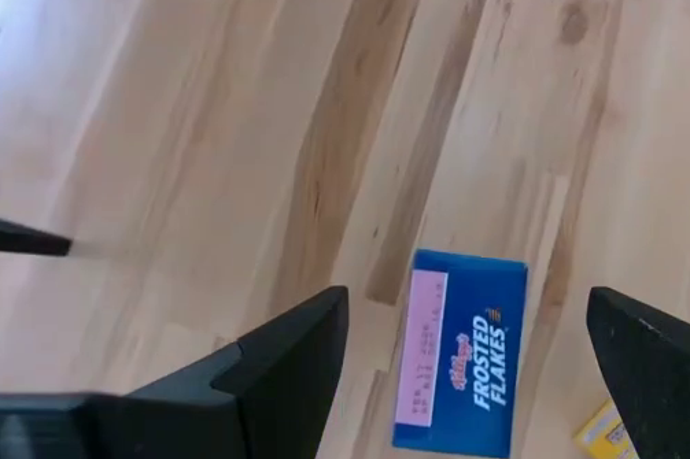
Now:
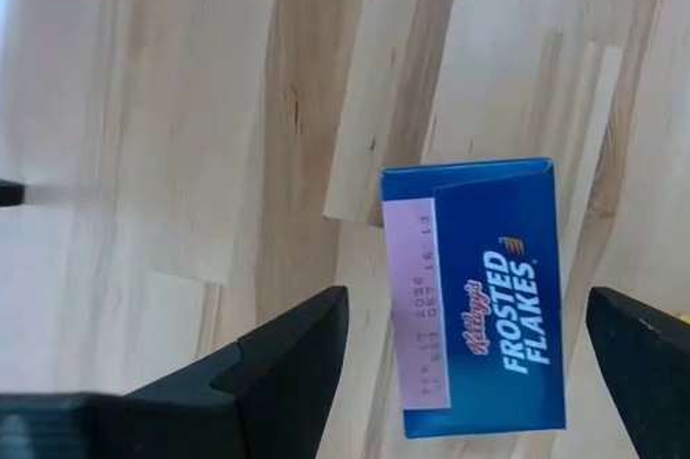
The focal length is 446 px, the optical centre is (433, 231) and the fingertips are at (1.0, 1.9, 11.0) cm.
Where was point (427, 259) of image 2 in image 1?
[435, 314]
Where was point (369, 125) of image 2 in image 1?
[374, 216]
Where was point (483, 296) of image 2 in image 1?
[468, 347]
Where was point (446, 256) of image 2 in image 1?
[448, 314]
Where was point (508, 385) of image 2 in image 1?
[474, 416]
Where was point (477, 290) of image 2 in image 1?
[465, 341]
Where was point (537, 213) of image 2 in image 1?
[512, 295]
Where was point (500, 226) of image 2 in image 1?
[487, 300]
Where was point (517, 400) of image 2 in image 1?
[479, 430]
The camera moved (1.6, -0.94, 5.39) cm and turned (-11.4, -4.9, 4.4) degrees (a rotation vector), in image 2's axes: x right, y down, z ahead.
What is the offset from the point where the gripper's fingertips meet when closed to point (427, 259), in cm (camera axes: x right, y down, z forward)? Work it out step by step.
Match in image 1: (435, 314)
Lens distortion: small
With the camera's turn undone = (435, 314) rotated by (11.4, 4.9, -4.4) degrees = (476, 223)
Disparity in x = 476 - 427 = 49 px
Pixels from centre = 476 - 433 = 43 px
Depth = (focal length * move right - pixels from centre * move ahead) / disparity = (446 * 1.6 - 43 * 5.39) / 49 = (713.6 - 231.77) / 49 = 481.83 / 49 = 9.8 cm
Right of the camera = (x - centre x) * depth / focal length = (427 - 433) * 9.8 / 446 = -0.1 cm
Down from the camera = (y - centre y) * depth / focal length = (259 - 231) * 9.8 / 446 = 0.6 cm
Offset = (right, down, depth) - fingertips = (-0.1, 0.6, 9.8) - (1.0, 1.9, 11.0) = (-1.1, -1.3, -1.2) cm
If I closed now, would that point be between the fingertips? maybe
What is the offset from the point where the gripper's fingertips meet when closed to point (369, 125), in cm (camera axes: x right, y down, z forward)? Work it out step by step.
Match in image 1: (374, 216)
Lens distortion: small
With the camera's turn undone = (374, 216) rotated by (11.4, 4.9, -4.4) degrees = (407, 129)
Disparity in x = 407 - 369 = 38 px
Pixels from centre = 407 - 433 = -26 px
Depth = (focal length * move right - pixels from centre * move ahead) / disparity = (446 * 1.6 - (-26) * 5.39) / 38 = (713.6 - (-140.14)) / 38 = 853.74 / 38 = 22.5 cm
Right of the camera = (x - centre x) * depth / focal length = (369 - 433) * 22.5 / 446 = -3.2 cm
Down from the camera = (y - centre y) * depth / focal length = (125 - 231) * 22.5 / 446 = -5.3 cm
Offset = (right, down, depth) - fingertips = (-3.2, -5.3, 22.5) - (1.0, 1.9, 11.0) = (-4.2, -7.2, 11.5) cm
If I closed now, would that point be between the fingertips? no
